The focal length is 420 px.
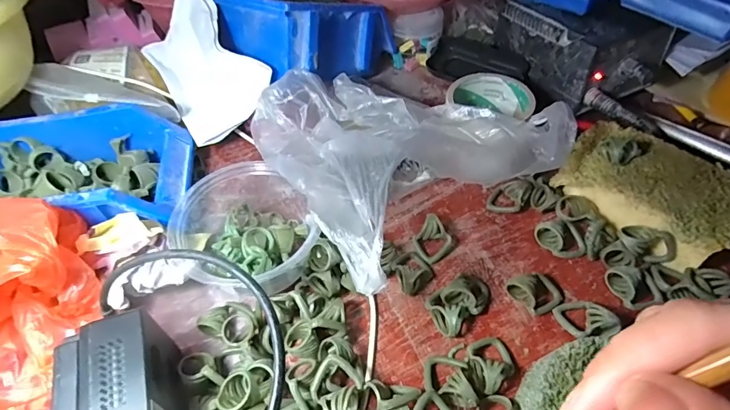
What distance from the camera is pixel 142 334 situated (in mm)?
250

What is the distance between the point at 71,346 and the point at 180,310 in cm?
9.4

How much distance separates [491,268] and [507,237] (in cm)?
3.5

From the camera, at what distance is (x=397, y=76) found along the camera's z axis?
529 millimetres

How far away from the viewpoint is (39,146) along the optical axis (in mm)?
380

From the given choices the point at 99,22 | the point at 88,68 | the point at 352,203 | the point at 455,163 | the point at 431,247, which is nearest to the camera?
the point at 352,203

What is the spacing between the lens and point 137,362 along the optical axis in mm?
236

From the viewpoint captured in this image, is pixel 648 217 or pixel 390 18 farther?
pixel 390 18

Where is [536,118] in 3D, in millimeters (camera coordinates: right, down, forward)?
(158, -79, 387)

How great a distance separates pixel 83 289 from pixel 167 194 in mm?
104

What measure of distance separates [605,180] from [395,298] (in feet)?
0.660

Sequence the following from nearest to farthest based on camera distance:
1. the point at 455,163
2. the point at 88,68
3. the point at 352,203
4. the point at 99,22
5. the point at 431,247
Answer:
1. the point at 352,203
2. the point at 455,163
3. the point at 431,247
4. the point at 88,68
5. the point at 99,22

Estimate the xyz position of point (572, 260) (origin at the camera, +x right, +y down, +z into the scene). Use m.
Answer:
(0.173, 0.047, 0.350)

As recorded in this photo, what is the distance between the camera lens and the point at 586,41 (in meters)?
0.394

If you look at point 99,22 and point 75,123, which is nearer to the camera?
point 75,123

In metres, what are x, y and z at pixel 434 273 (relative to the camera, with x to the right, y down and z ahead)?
(0.057, 0.057, 0.345)

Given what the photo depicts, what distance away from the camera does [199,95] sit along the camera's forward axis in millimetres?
447

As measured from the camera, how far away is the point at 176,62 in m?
0.464

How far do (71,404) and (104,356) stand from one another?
0.027m

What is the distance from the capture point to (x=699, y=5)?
1.166ft

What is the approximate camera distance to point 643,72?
412 millimetres

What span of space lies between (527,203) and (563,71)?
0.155 meters

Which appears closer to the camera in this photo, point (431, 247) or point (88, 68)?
point (431, 247)
